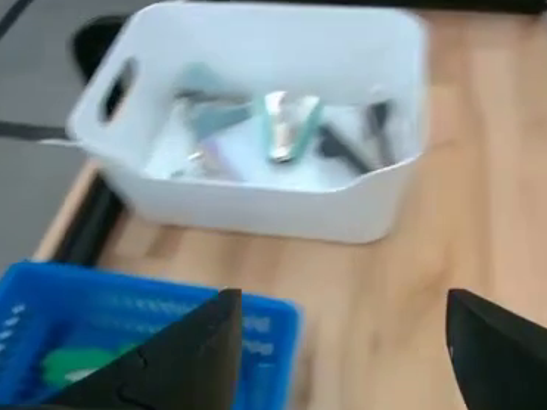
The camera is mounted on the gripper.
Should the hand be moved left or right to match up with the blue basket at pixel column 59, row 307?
From what I can see, left.
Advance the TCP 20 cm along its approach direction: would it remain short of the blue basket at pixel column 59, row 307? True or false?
False
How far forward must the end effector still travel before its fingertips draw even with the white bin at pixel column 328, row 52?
0.259 m in the pointing direction.
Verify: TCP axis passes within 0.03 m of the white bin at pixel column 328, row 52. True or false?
False
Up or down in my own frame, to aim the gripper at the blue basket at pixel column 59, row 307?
Move down.
